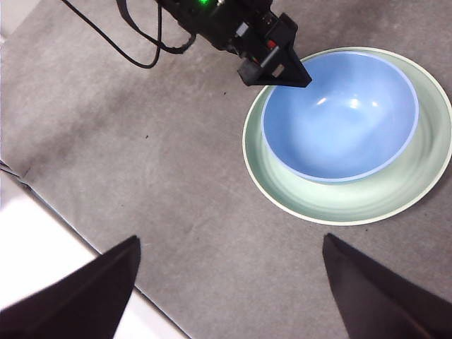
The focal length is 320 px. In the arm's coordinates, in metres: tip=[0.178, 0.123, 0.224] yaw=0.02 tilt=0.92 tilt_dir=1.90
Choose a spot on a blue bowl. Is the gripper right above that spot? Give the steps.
Blue bowl: at (339, 116)
Spot straight below the gripper: (314, 299)
Offset right in the picture ≈ 0.050 m
Offset up in the picture ≈ 0.186 m
Picture right, in the arm's axes = (cos(yaw), sin(yaw)) = (cos(0.02), sin(0.02)) = (1.000, 0.020)
Picture up, in the arm's axes = (-sin(yaw), cos(yaw)) = (-0.020, 1.000)
Move = offset right * picture right + offset up * picture up = 0.050 * (1.000, 0.020) + 0.186 * (-0.020, 1.000) = (0.046, 0.187) m
Goal = tip + move = (0.178, 0.123) + (0.046, 0.187) = (0.224, 0.310) m
Distance to move = sqrt(0.046^2 + 0.187^2) = 0.193 m
Lined up (within 0.02 m)? 0.193 >= 0.02, so no
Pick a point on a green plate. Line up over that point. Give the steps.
Green plate: at (353, 201)
Spot straight below the gripper: (314, 299)
Offset right in the picture ≈ 0.049 m
Offset up in the picture ≈ 0.087 m
Picture right, in the arm's axes = (cos(yaw), sin(yaw)) = (cos(0.02), sin(0.02)) = (1.000, 0.020)
Picture up, in the arm's axes = (-sin(yaw), cos(yaw)) = (-0.020, 1.000)
Move = offset right * picture right + offset up * picture up = 0.049 * (1.000, 0.020) + 0.087 * (-0.020, 1.000) = (0.047, 0.088) m
Goal = tip + move = (0.178, 0.123) + (0.047, 0.088) = (0.225, 0.211) m
Distance to move = sqrt(0.047^2 + 0.088^2) = 0.100 m
Lined up before the move (within 0.02 m)? 0.100 >= 0.02, so no
